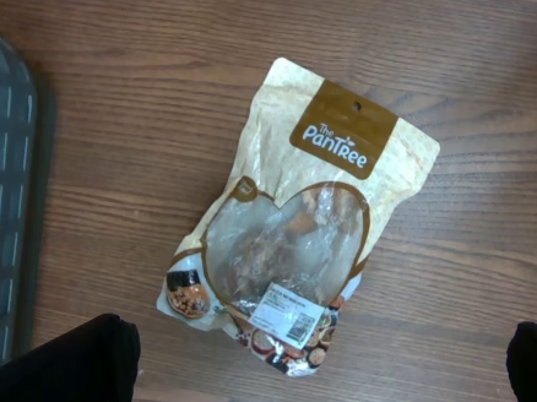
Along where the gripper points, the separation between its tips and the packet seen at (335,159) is 21.8cm.
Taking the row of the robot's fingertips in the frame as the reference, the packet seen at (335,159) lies above it.
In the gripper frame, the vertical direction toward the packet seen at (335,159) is down.
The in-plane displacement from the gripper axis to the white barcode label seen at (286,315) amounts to 2.5cm to the left and 14.5cm down.
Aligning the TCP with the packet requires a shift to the right.
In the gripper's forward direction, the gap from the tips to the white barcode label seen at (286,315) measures 16.6cm.
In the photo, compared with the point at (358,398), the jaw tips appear higher.
